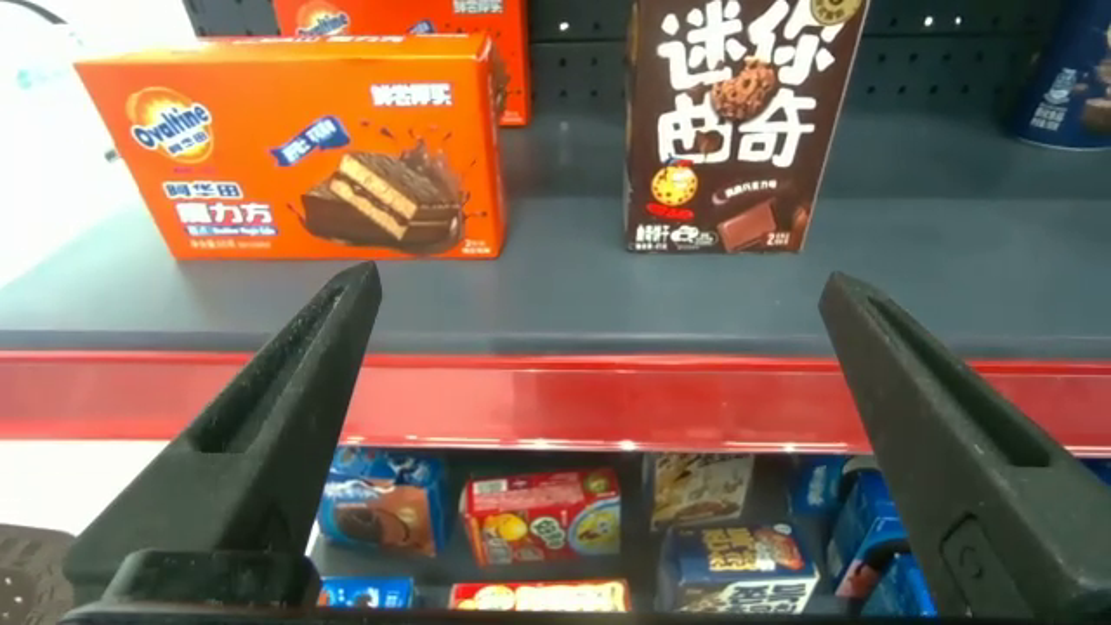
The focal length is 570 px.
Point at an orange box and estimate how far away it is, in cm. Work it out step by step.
Position in the image: (306, 144)
Edges: (120, 152), (495, 145)
Apparent size = sqrt((495 - 120)^2 + (152 - 145)^2) = 375 px
Physical size: about 17.8 cm
Distance from the camera = focal length * physical size / apparent size = 570 * 17.8 / 375 = 27.1 cm
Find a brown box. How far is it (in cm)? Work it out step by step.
Position in the image: (738, 61)
Edges: (626, 123), (833, 127)
Apparent size = sqrt((833 - 626)^2 + (127 - 123)^2) = 207 px
Physical size: about 9.2 cm
Distance from the camera = focal length * physical size / apparent size = 570 * 9.2 / 207 = 25.3 cm
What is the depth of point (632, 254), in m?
0.294
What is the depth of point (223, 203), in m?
0.279
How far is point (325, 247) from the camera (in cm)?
29.1
